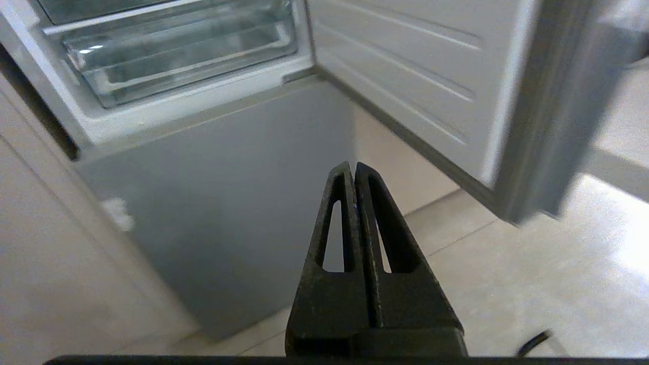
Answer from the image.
- less depth (point (394, 184) vs point (363, 153)): Point (363, 153).
- distance between point (394, 184) and point (363, 153): 244 mm.
